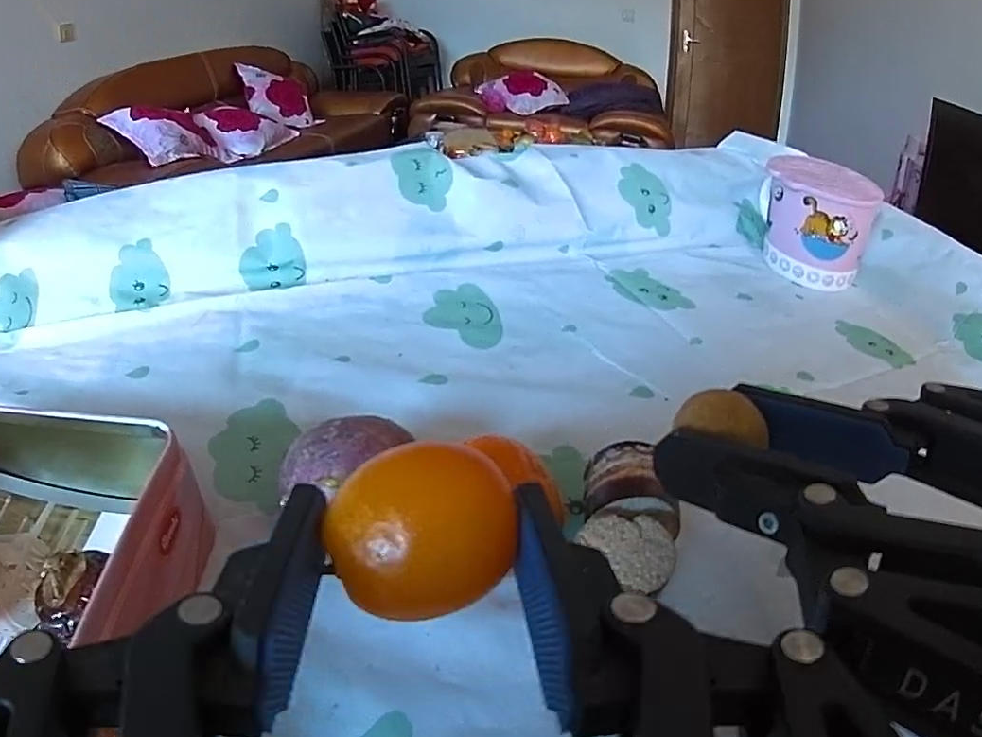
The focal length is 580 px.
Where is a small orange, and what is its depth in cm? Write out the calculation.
Position in the image: (420, 532)
Opposite edges: (332, 559), (512, 499)
Apparent size = √((512 - 332)² + (559 - 499)²) = 190 px
Real size ≈ 3.6 cm
Distance = focal length × real size / apparent size = 580 × 3.6 / 190 = 11.0 cm
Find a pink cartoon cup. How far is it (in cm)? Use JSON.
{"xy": [819, 207], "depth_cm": 34.1}
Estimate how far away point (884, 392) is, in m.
0.26
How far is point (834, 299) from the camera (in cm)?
36.1
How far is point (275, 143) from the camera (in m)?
2.45
